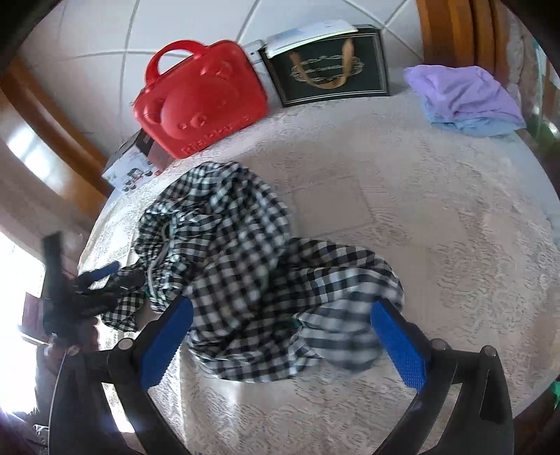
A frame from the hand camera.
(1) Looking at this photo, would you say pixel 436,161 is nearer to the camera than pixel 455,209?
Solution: no
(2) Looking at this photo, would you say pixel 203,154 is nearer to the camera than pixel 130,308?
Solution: no
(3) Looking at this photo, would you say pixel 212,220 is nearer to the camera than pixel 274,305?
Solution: no
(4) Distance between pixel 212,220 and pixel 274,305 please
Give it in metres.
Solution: My estimate is 0.148 meters.
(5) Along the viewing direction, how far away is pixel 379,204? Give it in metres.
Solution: Depth: 0.266 meters.
